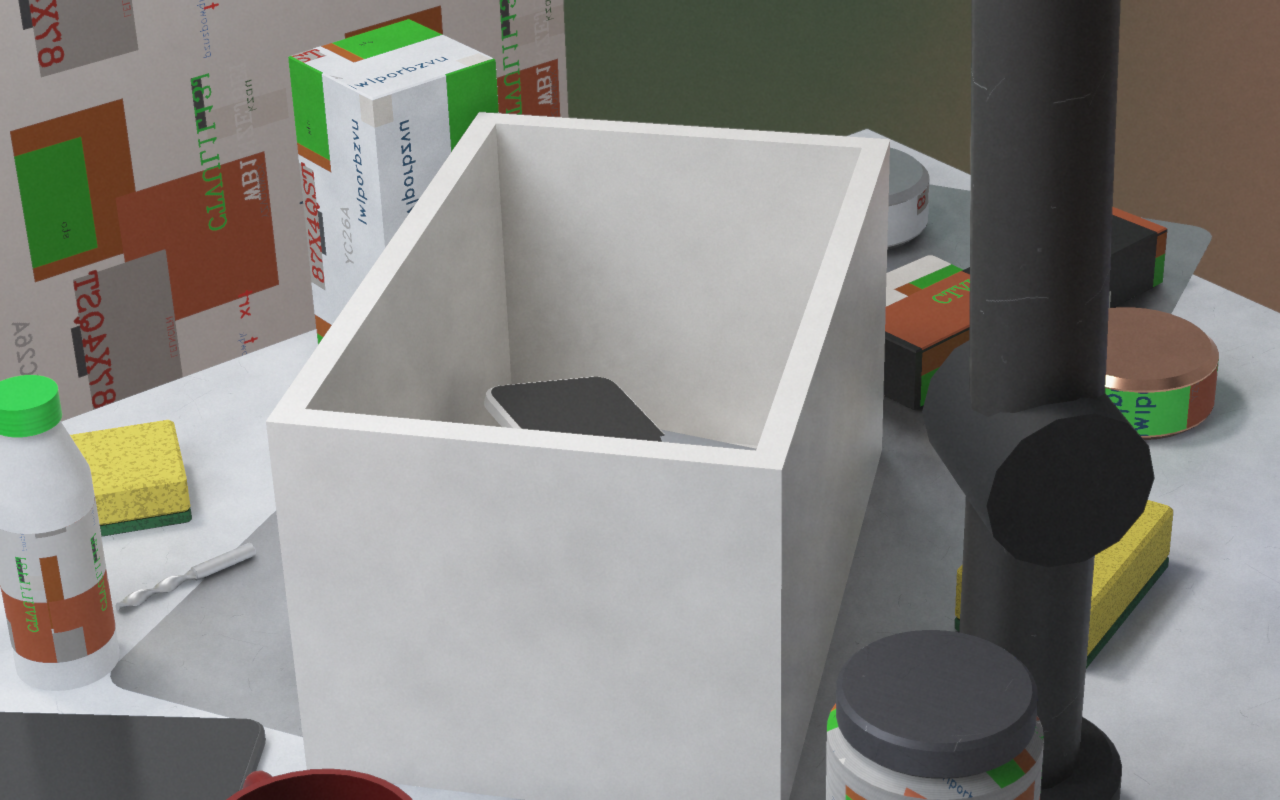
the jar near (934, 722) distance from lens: 838mm.
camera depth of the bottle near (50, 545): 1052mm.
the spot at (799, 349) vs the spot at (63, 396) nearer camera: The spot at (799, 349).
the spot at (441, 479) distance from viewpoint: 945mm.
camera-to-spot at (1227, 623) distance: 1110mm.
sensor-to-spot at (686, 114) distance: 3951mm.
